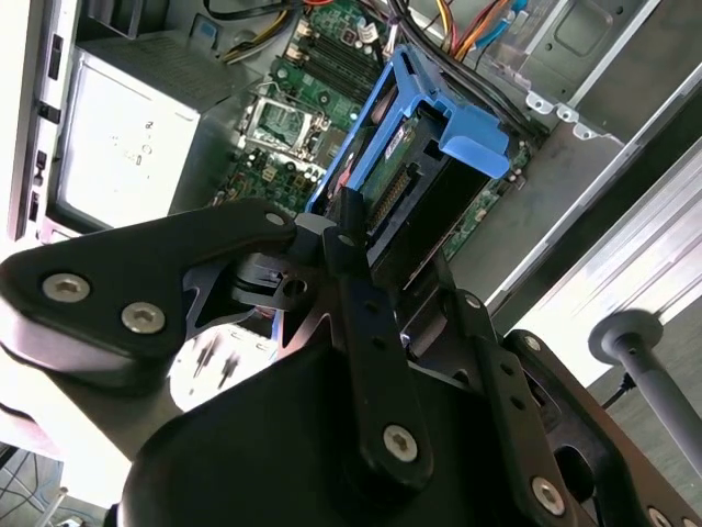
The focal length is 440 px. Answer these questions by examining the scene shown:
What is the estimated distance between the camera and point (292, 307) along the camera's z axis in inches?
4.47

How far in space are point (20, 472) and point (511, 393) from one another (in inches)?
95.79

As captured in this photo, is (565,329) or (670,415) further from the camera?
(565,329)

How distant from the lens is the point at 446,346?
11.5cm

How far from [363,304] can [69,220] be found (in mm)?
317

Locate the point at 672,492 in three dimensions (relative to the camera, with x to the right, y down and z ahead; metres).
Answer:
(0.063, 0.045, 0.084)

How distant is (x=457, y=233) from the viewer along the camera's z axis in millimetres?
450

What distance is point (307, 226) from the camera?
124 millimetres

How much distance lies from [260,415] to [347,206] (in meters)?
0.086

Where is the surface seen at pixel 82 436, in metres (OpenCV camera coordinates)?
(-0.040, 0.026, 0.064)

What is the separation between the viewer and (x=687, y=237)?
448 millimetres

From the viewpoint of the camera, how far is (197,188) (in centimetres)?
36.3

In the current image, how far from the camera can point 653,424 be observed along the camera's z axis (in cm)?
183.1

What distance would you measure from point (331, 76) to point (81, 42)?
7.58 inches

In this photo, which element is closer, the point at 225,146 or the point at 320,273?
the point at 320,273

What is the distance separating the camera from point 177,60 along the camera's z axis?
12.89 inches

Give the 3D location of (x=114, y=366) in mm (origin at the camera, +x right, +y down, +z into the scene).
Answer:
(-35, 16, 63)

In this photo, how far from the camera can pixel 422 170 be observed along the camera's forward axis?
0.124m

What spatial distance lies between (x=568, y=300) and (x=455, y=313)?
44.5 cm

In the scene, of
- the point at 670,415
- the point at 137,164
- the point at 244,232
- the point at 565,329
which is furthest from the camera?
the point at 565,329

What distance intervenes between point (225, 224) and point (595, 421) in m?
0.093

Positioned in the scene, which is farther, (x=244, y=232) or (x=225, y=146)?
(x=225, y=146)

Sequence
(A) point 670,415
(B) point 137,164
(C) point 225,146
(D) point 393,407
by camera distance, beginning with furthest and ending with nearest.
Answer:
(A) point 670,415 > (C) point 225,146 > (B) point 137,164 > (D) point 393,407
